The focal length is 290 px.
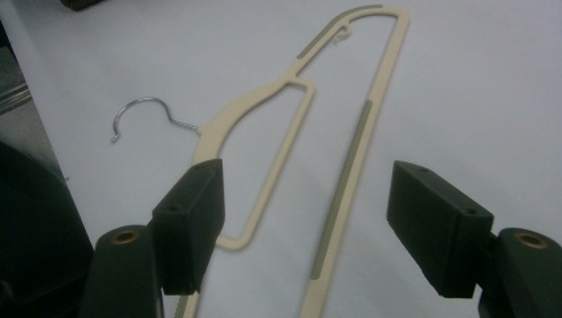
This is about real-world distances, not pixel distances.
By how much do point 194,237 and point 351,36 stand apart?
0.900ft

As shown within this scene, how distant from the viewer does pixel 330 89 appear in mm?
254

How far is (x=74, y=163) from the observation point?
9.04 inches

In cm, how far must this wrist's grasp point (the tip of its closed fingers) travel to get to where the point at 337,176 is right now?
10.7

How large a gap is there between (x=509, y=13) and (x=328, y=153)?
0.834 ft

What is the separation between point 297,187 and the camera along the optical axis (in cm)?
21.1

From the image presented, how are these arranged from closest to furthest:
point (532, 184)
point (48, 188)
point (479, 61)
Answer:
point (532, 184)
point (48, 188)
point (479, 61)

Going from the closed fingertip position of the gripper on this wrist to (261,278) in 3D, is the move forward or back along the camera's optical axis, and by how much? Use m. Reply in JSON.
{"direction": "forward", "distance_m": 0.069}

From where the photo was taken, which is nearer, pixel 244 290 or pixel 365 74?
pixel 244 290

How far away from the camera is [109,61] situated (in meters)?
0.285

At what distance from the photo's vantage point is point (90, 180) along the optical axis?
0.725ft

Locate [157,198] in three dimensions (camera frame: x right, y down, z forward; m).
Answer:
(-0.091, 0.029, 0.211)

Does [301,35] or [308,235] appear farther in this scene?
[301,35]

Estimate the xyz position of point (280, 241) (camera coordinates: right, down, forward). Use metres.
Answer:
(0.000, 0.055, 0.193)

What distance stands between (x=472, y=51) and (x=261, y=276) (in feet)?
0.906

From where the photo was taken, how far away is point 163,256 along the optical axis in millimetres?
68

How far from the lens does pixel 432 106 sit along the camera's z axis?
241 millimetres

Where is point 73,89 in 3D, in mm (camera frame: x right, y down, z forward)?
(-195, -65, 269)

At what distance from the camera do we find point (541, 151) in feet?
0.710

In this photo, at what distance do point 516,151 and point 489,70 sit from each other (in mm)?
84

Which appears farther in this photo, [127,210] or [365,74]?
[365,74]

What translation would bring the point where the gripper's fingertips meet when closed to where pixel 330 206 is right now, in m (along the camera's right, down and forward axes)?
(0.026, 0.027, 0.091)

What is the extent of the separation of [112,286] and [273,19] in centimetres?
30.6

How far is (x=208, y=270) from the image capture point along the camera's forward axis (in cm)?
18.6

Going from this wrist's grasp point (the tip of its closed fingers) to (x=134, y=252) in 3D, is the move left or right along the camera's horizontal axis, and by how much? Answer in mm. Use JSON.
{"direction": "left", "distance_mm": 40}

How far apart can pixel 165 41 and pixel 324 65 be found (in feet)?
0.541

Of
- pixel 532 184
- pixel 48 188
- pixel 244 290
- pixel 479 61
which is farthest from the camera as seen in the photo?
pixel 479 61
